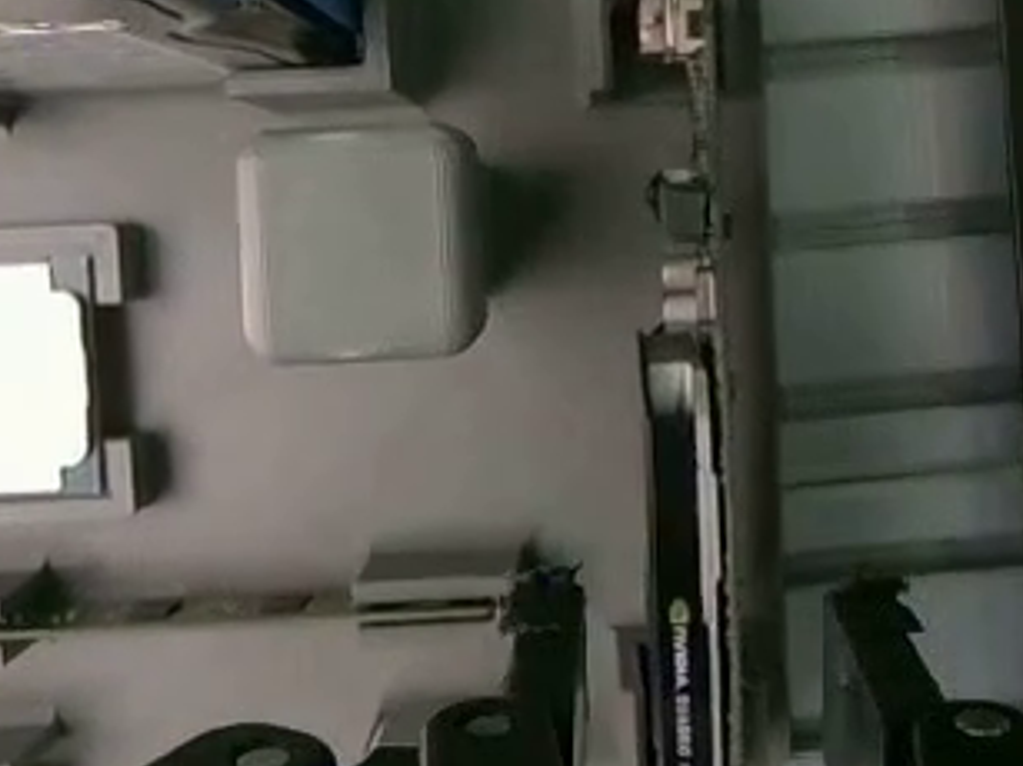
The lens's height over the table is 0.30 meters.
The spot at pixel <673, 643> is 0.08 meters above the table.
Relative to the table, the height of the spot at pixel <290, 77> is 0.05 meters.
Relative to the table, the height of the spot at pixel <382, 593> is 0.02 meters.
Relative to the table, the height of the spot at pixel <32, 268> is 0.02 meters.
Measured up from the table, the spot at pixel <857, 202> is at 0.00 meters.
